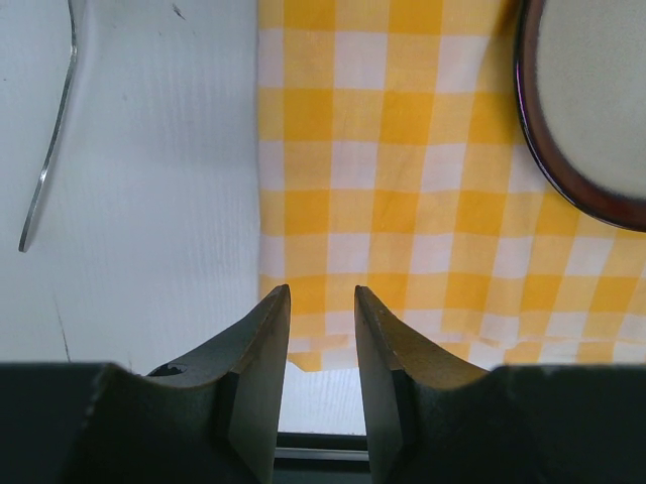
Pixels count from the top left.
Query: Give the along-axis distance from the fingertip plane to the shiny metal utensil handle seen at [75, 22].
A. 6.5cm
B. 39.9cm
C. 21.8cm
D. 11.9cm
Result: D
Query: sideways offset the shiny metal utensil handle seen at [75, 22] vs gripper
A. 11.7cm left
B. 11.7cm right
Result: A
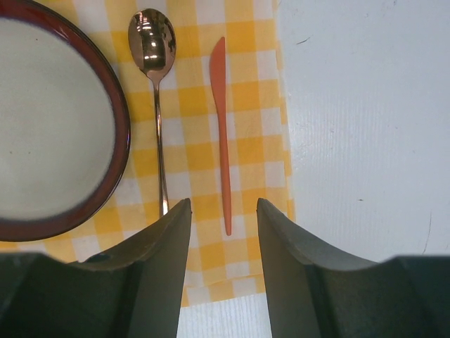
Query: Give the along-axis distance from the fingertip plane to the polished coppery spoon seen at [150, 29].
A. 1.6cm
B. 3.3cm
C. 6.8cm
D. 14.0cm
Result: D
Query: sideways offset the polished coppery spoon seen at [150, 29] vs gripper
A. 5.7cm left
B. 5.7cm right
Result: A
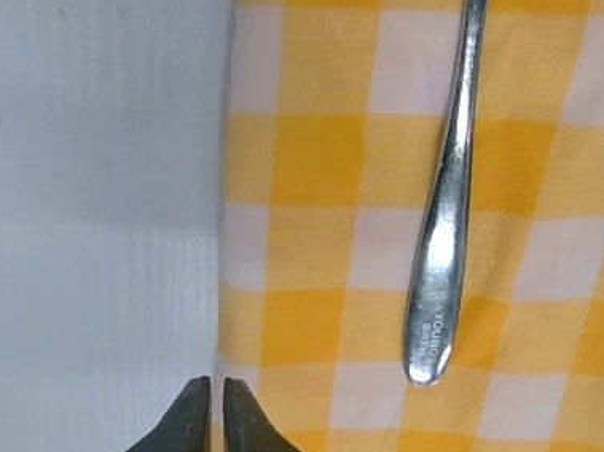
Query: Give the along-axis distance from the fingertip plane to the shiny metal utensil handle seen at [435, 285].
A. 7.1cm
B. 4.3cm
C. 2.5cm
D. 12.0cm
Result: B
Query: sideways offset the shiny metal utensil handle seen at [435, 285] vs gripper
A. 6.5cm right
B. 6.5cm left
Result: A
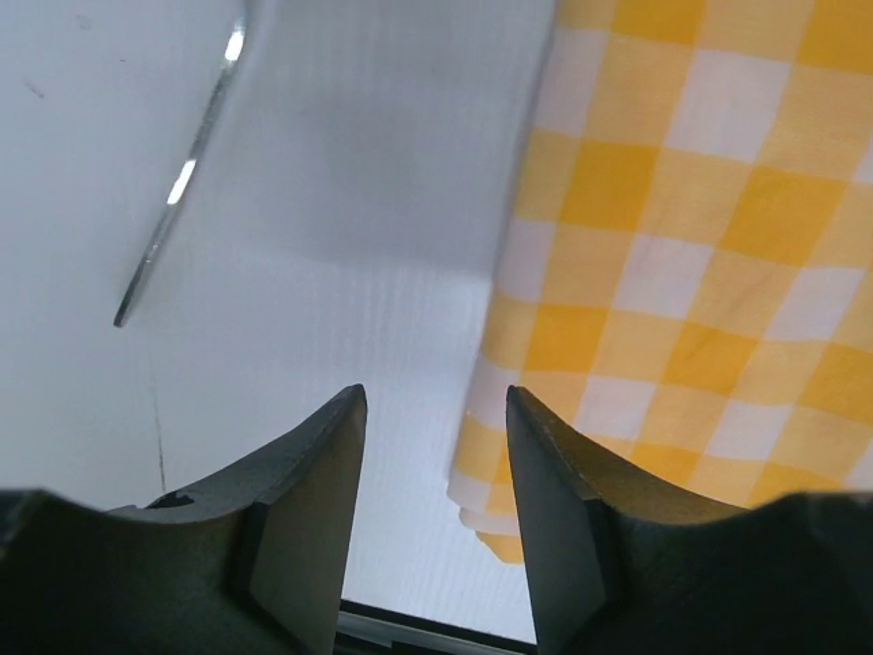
Query: Give the along-axis distance from the fingertip plane to the shiny metal utensil handle seen at [238, 37].
A. 13.4cm
B. 8.2cm
Result: B
Query: sideways offset the shiny metal utensil handle seen at [238, 37] vs gripper
A. 5.7cm right
B. 5.7cm left
Result: B
